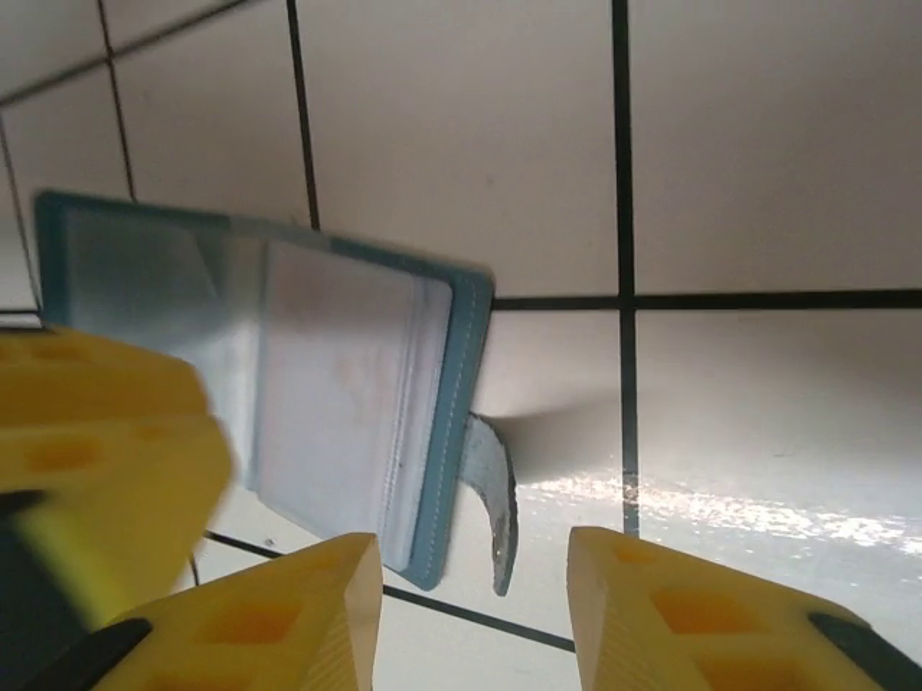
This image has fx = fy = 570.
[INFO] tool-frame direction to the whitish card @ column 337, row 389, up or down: Down.
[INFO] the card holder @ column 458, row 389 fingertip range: 7.3 cm.
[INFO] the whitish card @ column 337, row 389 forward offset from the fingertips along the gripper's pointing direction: 9.4 cm.
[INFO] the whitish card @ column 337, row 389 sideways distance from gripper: 4.3 cm to the left.
